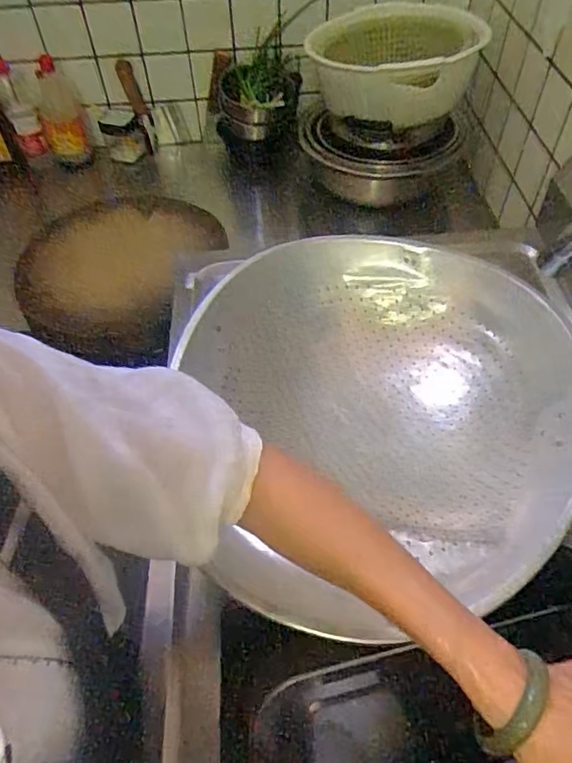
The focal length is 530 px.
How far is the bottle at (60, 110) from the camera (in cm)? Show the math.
Edge pixels: (41, 54), (78, 166)
True span ~ 27.1 cm
Span in pixels = sqrt((78 - 41)**2 + (166 - 54)**2) = 118 px
Distance = focal length * true span / span in pixels = 530 * 27.1 / 118 = 121.7 cm
